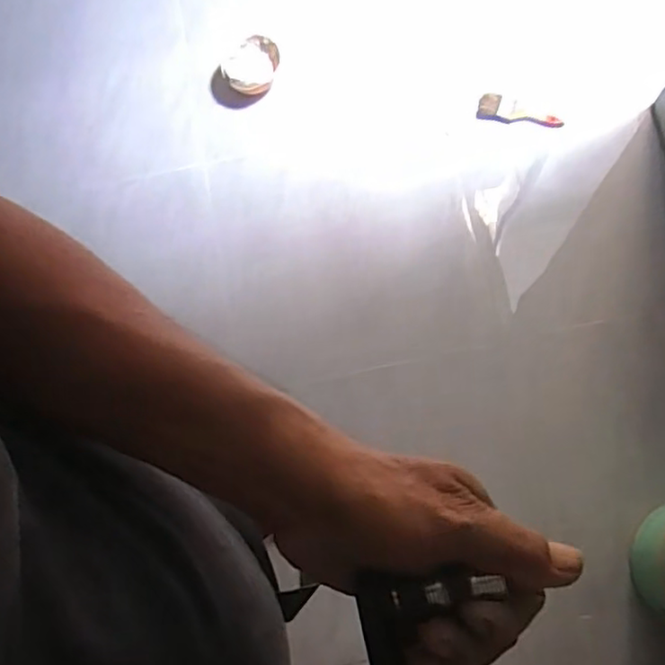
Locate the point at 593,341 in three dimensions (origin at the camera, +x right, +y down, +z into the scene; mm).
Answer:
(593, 28, 1410)

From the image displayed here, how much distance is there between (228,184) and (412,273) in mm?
500

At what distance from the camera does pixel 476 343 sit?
143.5 cm

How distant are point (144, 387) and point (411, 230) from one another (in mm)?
1252

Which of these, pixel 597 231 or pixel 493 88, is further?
pixel 597 231

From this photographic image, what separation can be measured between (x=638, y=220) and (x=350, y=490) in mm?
1656

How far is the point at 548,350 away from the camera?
4.574 feet

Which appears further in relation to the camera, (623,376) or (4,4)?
(4,4)

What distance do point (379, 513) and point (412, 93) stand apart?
152.9cm

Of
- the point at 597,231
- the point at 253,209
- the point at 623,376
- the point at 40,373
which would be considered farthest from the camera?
the point at 597,231

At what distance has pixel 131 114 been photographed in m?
1.561

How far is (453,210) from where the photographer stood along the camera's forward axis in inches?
58.05

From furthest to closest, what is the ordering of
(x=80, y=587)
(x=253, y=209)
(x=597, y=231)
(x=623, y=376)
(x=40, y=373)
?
1. (x=597, y=231)
2. (x=253, y=209)
3. (x=623, y=376)
4. (x=40, y=373)
5. (x=80, y=587)

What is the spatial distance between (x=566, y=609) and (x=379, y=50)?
1.409 m

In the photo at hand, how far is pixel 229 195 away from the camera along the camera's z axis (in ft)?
5.150

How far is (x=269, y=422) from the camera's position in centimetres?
29.0

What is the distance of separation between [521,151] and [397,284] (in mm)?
429

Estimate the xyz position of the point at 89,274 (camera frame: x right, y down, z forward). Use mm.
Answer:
(-123, -28, 321)

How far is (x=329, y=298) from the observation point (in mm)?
1534

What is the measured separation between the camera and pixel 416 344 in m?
1.475

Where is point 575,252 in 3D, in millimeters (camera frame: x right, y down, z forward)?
(705, -219, 1821)

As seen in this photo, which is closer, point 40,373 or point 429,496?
point 429,496

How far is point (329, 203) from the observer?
1531mm
